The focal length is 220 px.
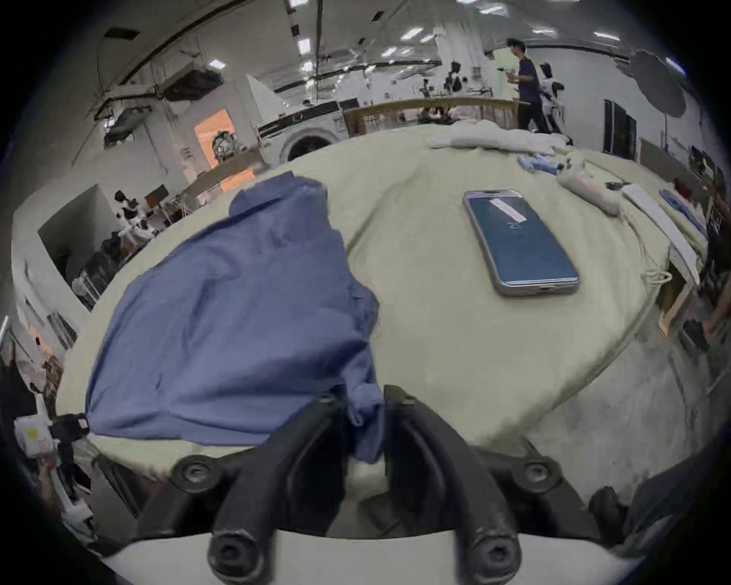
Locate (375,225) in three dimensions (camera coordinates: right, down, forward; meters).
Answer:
(0.010, -0.072, 0.228)

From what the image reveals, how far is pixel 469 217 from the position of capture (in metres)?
0.20

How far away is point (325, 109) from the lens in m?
1.11

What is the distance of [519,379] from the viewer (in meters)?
0.10

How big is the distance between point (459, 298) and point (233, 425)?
0.17m

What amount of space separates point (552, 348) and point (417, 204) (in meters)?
0.21

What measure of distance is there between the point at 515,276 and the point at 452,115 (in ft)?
15.20

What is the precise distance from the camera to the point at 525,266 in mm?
135

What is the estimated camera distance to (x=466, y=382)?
10.6 centimetres

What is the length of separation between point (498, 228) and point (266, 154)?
1.61m

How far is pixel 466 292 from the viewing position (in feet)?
0.47

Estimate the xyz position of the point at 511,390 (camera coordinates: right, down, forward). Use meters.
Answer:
(0.081, 0.054, 0.095)

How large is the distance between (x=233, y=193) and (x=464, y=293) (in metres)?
0.93

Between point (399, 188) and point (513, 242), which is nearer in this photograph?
point (513, 242)

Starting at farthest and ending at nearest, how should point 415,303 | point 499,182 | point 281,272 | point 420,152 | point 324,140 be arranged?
point 324,140
point 420,152
point 499,182
point 281,272
point 415,303

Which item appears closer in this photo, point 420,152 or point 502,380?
point 502,380

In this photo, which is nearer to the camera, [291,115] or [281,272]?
[281,272]

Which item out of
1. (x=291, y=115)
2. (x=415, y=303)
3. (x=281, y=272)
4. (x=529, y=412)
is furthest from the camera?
(x=291, y=115)

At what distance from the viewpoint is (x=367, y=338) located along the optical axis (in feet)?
0.46

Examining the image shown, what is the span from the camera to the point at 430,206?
0.758ft

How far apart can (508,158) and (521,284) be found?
357 millimetres

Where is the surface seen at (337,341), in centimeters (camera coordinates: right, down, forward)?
(-1.8, 3.1, 13.7)

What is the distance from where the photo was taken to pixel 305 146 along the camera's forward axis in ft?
4.18
